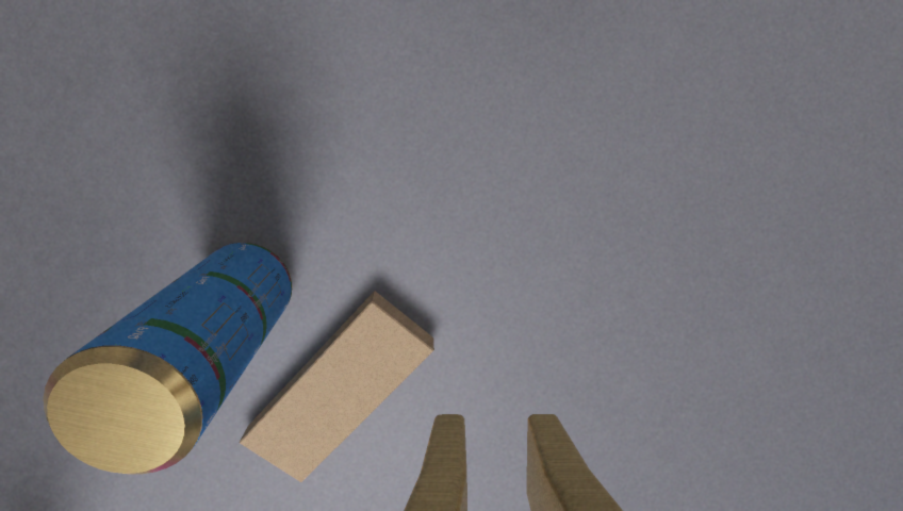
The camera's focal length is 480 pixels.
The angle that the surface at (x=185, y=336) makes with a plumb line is 0°.
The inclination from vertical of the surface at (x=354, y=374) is 90°.
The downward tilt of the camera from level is 72°.
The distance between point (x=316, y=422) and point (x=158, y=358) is 15.9 cm.
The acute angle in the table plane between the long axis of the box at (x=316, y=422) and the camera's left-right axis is 47°.
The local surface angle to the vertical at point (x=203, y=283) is 0°.
